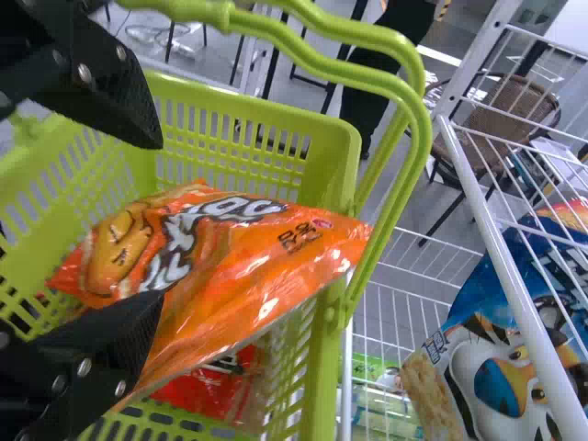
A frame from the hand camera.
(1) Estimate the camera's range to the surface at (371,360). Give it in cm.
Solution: 71 centimeters.
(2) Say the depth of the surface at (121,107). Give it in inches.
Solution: 5 inches.
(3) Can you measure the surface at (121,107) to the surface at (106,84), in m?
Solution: 0.01 meters.
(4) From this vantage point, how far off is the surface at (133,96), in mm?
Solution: 138 millimeters.
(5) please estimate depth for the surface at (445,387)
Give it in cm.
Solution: 39 centimeters.
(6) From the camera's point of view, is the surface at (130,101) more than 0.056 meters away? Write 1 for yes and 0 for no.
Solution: 1
